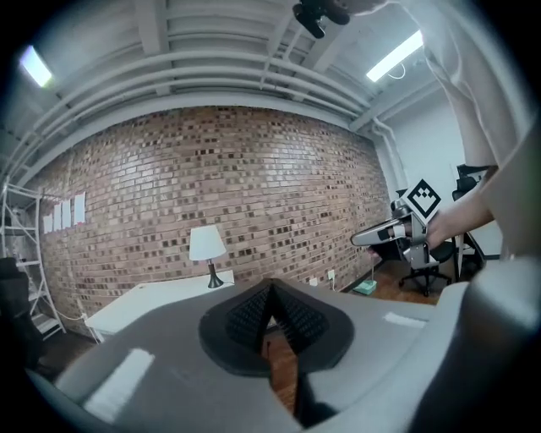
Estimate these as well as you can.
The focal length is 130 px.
**How much deeper does the spot at (313,154) sit in the image than the spot at (221,185)? Use a full sentence.**
Taking the spot at (221,185) as the reference, the spot at (313,154) is farther away by 0.38 metres.

**What's the distance to the spot at (330,114) from the camera position? Use a full sentence.**
The spot at (330,114) has a depth from the camera of 1.69 metres.

**Compared with the spot at (321,203), is the spot at (356,164) closer to the camera? Write 1 for yes and 0 for no.**
0

**How far is the spot at (215,111) from me, looking through this camera? Use a full sentence.**
Seen from the camera, the spot at (215,111) lies at a depth of 1.05 metres.

